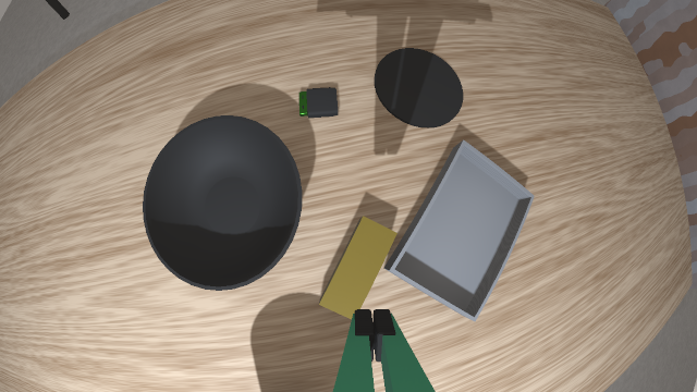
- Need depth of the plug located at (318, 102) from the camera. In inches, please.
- 10.2 inches
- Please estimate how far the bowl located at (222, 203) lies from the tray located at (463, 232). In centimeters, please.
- 22.9 centimeters
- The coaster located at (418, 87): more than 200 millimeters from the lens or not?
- Yes
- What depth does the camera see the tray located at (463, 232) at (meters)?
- 0.256 meters
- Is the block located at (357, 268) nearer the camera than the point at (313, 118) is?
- Yes
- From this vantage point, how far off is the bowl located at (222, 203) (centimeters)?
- 24.3 centimeters
